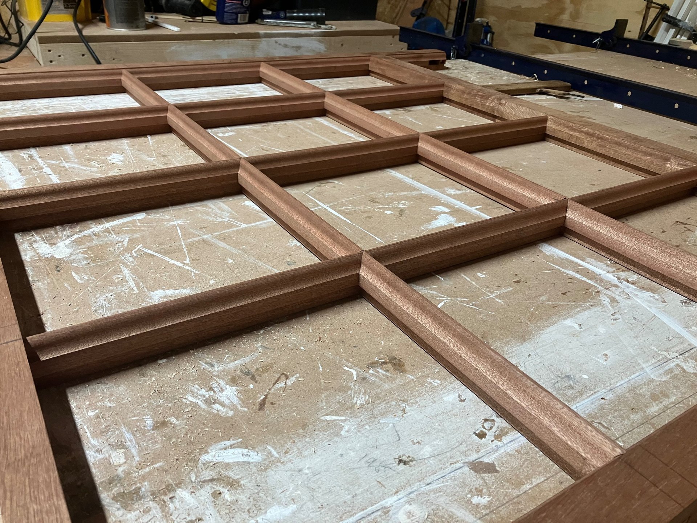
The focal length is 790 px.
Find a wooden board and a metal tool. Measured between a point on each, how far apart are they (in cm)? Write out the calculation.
Wooden board: at (208, 40), depth ~ 199.6 cm
Metal tool: at (296, 24), depth ~ 217.3 cm
Gap across the image ~ 23.2 cm
Depth gap = 217.3 - 199.6 = 17.7 cm
Straight-line distance = sqrt(gap across the image**2 + depth gap**2) = sqrt(23.2**2 + 17.7**2) = 29.2 cm
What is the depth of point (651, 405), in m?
0.998
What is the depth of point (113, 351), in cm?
99.2
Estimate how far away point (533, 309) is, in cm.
109.1
